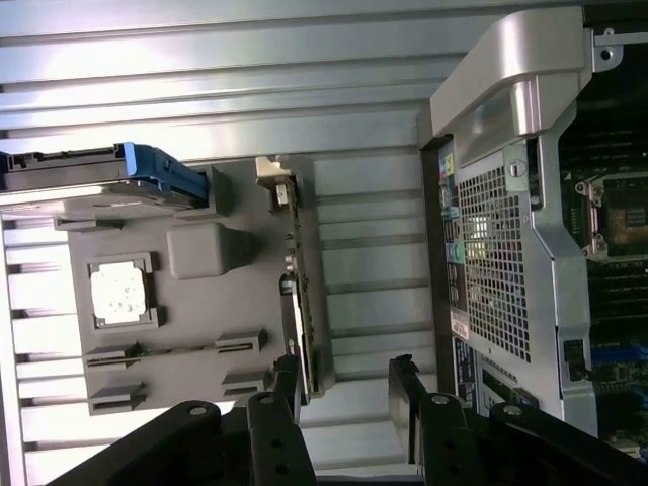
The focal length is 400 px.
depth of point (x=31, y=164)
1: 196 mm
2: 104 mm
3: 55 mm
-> 1
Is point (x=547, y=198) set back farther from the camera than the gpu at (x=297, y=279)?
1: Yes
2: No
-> 2
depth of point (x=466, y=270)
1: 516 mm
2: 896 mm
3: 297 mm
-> 3
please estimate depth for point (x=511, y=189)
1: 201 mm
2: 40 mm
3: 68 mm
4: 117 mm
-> 1
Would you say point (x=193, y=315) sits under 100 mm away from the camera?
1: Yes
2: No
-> 2
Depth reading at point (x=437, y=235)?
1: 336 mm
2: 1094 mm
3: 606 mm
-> 1
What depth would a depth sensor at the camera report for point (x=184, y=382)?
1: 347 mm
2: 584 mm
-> 1
